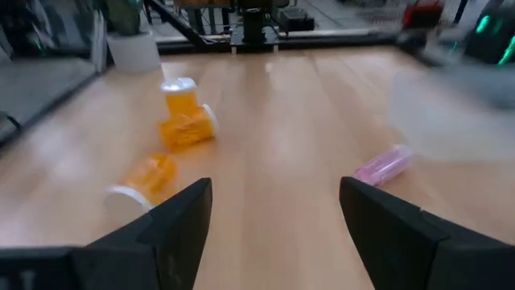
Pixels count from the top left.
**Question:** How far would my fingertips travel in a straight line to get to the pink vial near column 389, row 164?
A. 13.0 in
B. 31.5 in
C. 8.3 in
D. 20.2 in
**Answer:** C

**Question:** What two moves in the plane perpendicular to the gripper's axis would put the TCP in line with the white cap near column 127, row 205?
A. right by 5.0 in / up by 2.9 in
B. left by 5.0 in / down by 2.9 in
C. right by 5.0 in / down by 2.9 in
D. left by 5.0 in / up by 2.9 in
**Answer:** B

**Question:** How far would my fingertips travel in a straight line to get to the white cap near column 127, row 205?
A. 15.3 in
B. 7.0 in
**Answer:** B

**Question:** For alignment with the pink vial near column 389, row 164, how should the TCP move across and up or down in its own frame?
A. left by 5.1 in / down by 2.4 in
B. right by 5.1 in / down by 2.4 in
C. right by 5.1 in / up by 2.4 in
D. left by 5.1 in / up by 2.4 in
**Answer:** B

